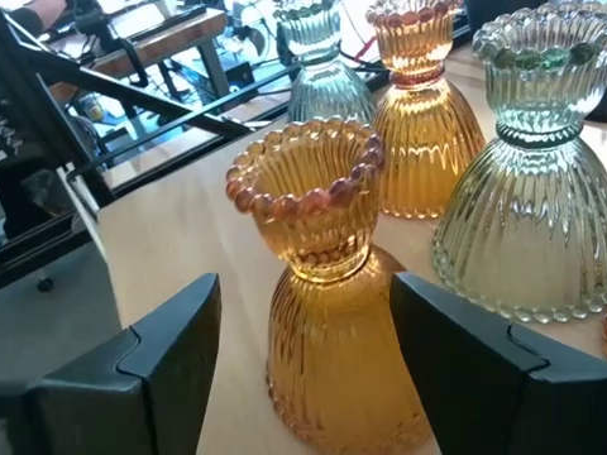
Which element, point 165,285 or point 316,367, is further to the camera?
point 165,285

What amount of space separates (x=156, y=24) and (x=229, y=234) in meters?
1.56

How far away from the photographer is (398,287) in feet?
0.34

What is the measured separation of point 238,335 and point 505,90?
133 millimetres

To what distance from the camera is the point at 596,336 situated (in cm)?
14.2

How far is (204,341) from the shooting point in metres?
0.09

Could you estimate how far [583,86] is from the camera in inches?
4.53

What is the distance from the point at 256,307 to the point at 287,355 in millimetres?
60

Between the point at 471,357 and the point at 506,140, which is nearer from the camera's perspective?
the point at 471,357

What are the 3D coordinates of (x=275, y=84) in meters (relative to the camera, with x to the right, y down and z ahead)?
(-0.049, -0.240, 0.688)

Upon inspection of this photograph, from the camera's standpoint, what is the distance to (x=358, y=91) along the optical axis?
24.9cm

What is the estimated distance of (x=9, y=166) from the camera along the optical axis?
1.53 metres

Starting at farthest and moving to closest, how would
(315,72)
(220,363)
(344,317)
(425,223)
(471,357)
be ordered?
1. (315,72)
2. (425,223)
3. (220,363)
4. (344,317)
5. (471,357)

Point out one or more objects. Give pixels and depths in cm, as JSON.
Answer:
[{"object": "holder", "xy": [304, 321], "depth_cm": 11.8}]

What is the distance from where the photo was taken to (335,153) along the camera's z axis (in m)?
0.11

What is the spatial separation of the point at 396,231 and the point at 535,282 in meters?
0.07

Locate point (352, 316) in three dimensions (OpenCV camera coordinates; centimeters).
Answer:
(1.3, 2.4, 11.4)

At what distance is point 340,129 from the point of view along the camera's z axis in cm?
10.6
